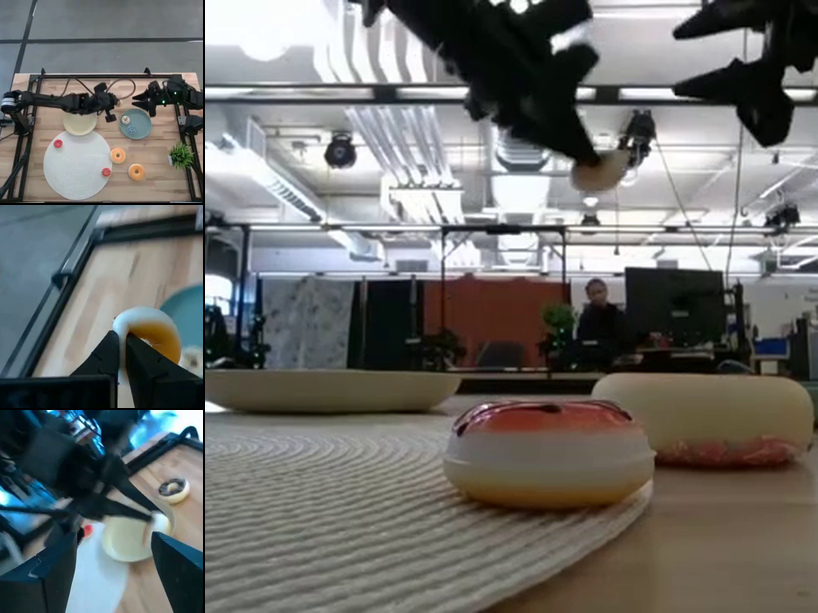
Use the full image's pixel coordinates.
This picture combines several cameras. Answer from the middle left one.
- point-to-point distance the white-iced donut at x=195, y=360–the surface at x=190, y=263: 22.1 cm
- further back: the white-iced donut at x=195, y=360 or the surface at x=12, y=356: the surface at x=12, y=356
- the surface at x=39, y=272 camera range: 221.0 cm
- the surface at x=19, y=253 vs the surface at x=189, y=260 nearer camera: the surface at x=189, y=260
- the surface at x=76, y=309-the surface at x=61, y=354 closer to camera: the surface at x=61, y=354
